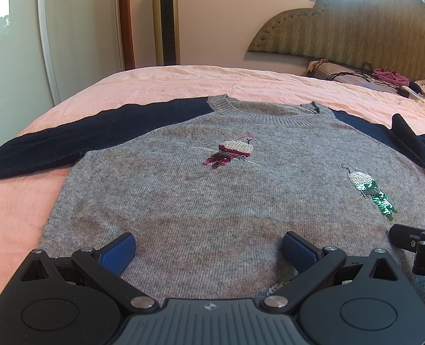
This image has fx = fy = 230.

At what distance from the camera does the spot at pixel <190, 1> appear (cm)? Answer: 104 cm
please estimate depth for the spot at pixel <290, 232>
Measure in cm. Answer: 13 cm
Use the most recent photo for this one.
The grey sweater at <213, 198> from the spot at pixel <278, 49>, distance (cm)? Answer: 130 cm
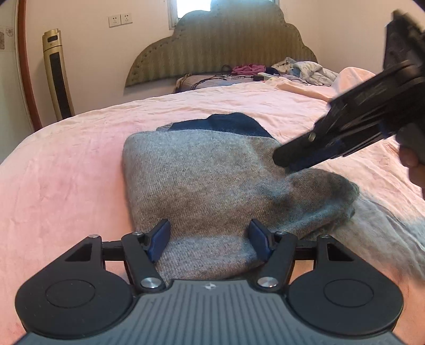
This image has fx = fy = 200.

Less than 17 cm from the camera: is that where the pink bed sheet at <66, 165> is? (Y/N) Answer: N
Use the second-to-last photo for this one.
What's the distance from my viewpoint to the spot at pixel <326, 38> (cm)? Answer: 107 cm
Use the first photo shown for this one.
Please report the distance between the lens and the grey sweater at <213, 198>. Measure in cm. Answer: 17 cm
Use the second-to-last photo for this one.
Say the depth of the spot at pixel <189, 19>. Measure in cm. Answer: 110 cm
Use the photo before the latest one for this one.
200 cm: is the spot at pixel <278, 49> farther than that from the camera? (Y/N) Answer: N
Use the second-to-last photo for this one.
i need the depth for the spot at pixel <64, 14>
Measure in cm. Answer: 60 cm
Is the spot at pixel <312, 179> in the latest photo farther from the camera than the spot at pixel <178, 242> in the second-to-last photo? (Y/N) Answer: Y
